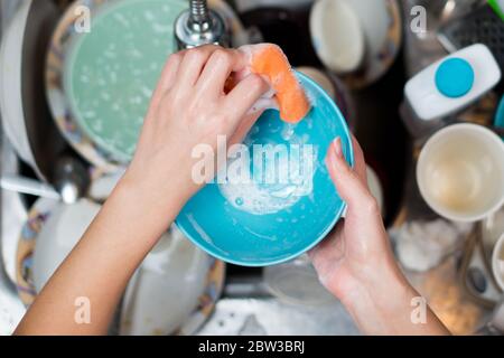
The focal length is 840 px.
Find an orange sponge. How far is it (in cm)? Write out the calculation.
Location: (280, 81)
Edge pixels: (260, 45), (301, 119)
Size in the image = sqrt((301 - 260)^2 + (119 - 45)^2) = 85 px
True size: about 6.5 cm
Distance = focal length * true size / size in the image = 840 * 6.5 / 85 = 64.2 cm
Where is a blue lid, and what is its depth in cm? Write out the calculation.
Location: (454, 77)
Edge pixels: (447, 96), (462, 58)
Size in the image = sqrt((462 - 447)^2 + (96 - 58)^2) = 41 px
True size: about 3.5 cm
Distance = focal length * true size / size in the image = 840 * 3.5 / 41 = 71.7 cm
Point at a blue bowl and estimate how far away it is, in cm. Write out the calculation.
Location: (272, 203)
Edge pixels: (216, 256), (342, 115)
Size in the image = sqrt((342 - 216)^2 + (256 - 115)^2) = 189 px
True size: about 15.8 cm
Distance = focal length * true size / size in the image = 840 * 15.8 / 189 = 70.2 cm
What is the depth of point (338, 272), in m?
0.691
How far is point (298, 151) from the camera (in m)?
0.718
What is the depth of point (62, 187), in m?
0.839
